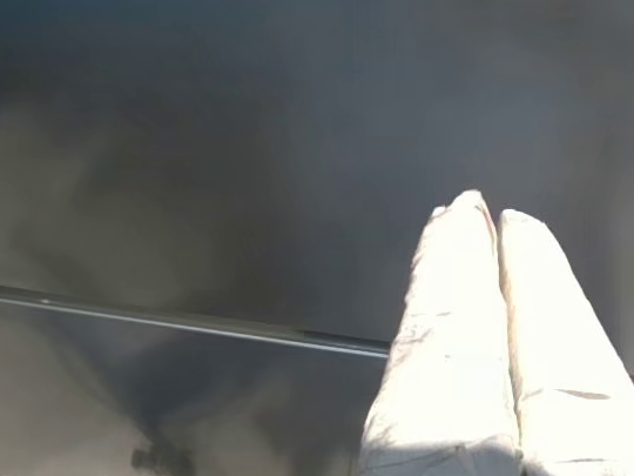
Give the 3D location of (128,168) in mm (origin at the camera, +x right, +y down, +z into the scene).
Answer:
(-74, -27, 318)

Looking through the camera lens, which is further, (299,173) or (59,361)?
(59,361)

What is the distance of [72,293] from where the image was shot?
1.409 feet

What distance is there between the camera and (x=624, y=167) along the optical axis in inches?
9.76

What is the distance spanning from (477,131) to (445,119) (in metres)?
0.011

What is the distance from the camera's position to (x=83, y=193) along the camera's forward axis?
0.342 meters

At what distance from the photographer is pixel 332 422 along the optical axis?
20.73 inches

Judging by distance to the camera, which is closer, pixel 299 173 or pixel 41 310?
pixel 299 173

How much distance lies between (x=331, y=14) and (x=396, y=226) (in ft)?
0.342

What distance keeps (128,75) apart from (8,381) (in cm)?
37.8

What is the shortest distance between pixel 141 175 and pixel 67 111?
0.038 metres

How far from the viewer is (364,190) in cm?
29.4

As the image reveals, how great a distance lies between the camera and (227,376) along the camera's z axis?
48.8cm

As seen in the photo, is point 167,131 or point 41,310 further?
point 41,310

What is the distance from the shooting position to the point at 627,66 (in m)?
0.213

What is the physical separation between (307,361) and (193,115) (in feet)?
0.647

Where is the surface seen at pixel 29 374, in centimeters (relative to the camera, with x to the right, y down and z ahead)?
(-19.5, 9.5, 55.1)

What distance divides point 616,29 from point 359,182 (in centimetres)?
11.4

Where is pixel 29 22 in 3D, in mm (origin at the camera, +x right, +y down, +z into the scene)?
(-91, -69, 263)

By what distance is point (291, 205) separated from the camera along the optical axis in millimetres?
314

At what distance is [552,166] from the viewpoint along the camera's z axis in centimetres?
25.6
